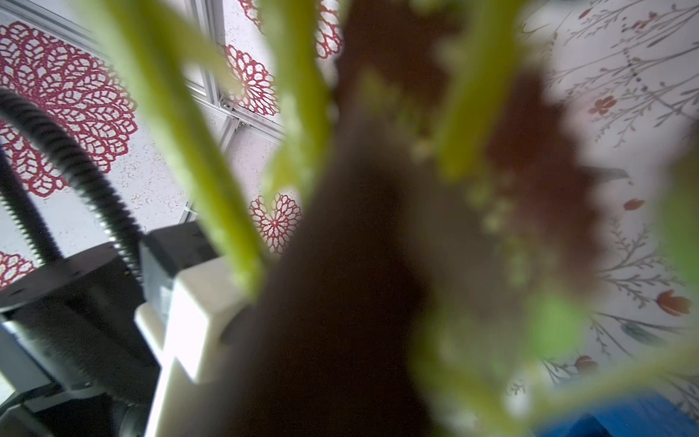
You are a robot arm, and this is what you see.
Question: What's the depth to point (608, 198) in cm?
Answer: 16.3 centimeters

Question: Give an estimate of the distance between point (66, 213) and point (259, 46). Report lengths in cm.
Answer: 55.2 centimeters

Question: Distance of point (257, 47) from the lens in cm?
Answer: 48.1 centimeters

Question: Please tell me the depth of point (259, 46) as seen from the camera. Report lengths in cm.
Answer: 47.7 centimeters

